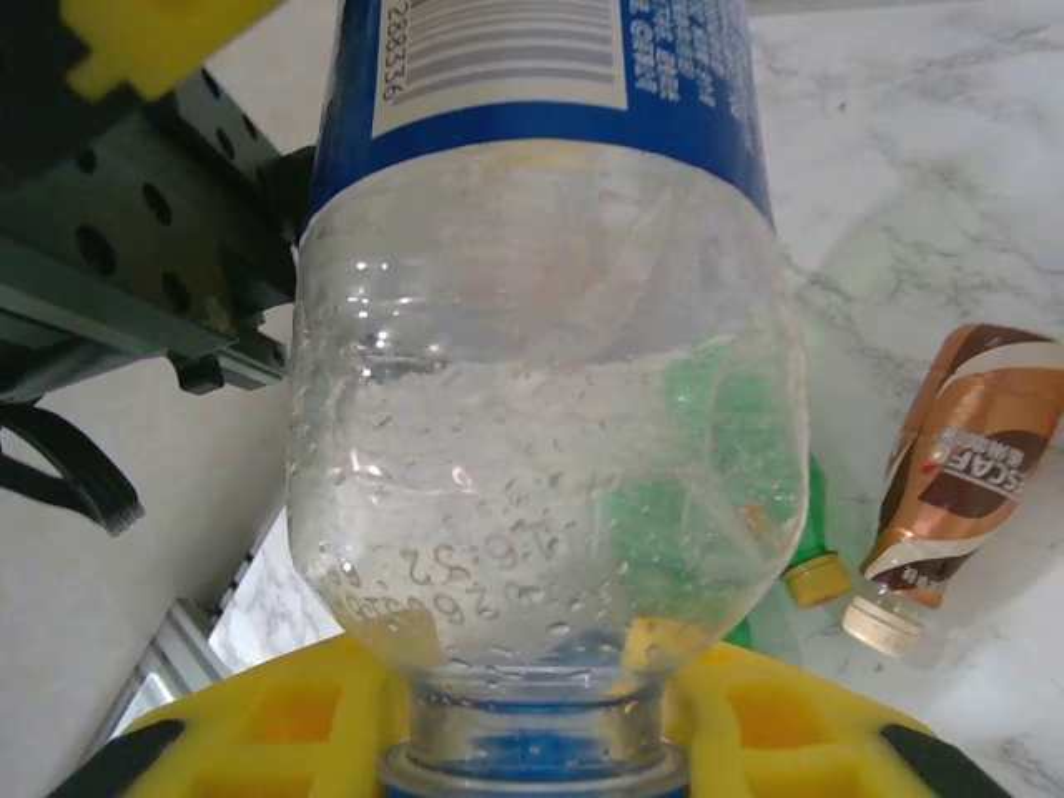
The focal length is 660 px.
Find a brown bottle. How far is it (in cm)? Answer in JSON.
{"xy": [985, 414], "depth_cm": 29.7}
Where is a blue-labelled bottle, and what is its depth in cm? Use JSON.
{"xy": [537, 233], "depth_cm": 6.8}
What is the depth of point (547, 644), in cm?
6.2
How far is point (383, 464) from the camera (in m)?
0.066
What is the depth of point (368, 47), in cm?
7.9
